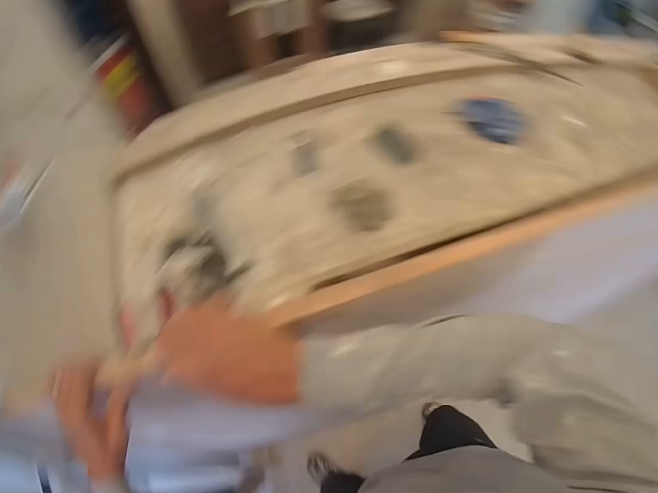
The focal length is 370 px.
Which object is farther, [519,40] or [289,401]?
[519,40]

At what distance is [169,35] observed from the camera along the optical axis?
1587 mm

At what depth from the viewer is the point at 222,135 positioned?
868mm

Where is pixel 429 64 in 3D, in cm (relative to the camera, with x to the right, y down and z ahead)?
(25.1, -50.6, 88.5)

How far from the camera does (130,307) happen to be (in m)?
0.70

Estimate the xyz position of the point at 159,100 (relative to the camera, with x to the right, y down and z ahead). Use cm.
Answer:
(-93.7, -76.5, 168.7)

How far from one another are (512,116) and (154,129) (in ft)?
3.17

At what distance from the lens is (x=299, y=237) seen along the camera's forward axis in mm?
730

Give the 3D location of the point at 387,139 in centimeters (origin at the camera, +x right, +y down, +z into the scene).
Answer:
(12.7, -24.8, 81.2)

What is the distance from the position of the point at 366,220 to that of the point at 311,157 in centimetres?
20.9

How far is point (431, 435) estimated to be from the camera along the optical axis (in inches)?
35.88

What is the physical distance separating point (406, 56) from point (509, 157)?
40.8cm

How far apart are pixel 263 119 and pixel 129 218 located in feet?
1.34

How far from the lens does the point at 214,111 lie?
91.0 cm

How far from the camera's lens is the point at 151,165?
0.85m

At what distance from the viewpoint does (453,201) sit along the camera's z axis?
0.73 meters

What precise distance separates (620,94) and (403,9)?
47.29 inches

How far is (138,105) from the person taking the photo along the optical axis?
1.48m

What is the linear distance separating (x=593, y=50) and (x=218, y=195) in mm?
1265
